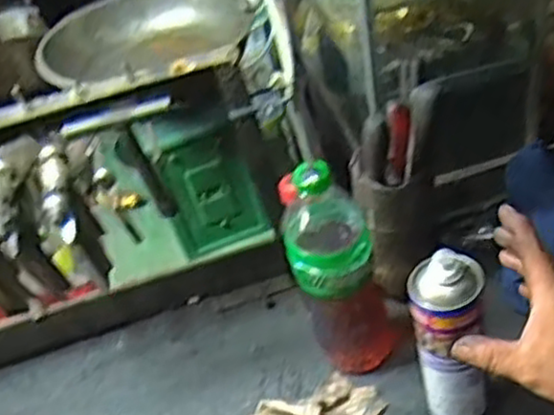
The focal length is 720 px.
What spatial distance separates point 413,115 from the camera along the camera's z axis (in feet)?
2.350

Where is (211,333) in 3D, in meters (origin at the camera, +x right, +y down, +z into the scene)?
(-0.074, 0.153, 0.881)

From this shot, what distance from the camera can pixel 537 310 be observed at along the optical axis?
20.93 inches

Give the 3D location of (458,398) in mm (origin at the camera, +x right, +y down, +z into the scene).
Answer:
(175, 183, 658)

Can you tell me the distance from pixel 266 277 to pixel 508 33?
1.396ft

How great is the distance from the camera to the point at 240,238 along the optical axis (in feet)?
3.399

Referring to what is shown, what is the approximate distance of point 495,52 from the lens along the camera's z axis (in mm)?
902

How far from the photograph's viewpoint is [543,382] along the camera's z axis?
51.8cm

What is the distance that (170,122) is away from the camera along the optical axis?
0.890 meters

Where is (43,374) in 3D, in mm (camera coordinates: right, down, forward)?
(-273, 203, 908)

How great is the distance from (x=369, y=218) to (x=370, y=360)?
0.161 meters

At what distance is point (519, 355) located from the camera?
52.2 cm

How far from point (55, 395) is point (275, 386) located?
264 millimetres

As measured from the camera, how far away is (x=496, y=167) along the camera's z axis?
2.941ft

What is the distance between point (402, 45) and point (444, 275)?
0.401 meters

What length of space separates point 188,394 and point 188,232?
262 mm

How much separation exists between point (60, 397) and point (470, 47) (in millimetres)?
642

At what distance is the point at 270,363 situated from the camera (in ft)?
2.720
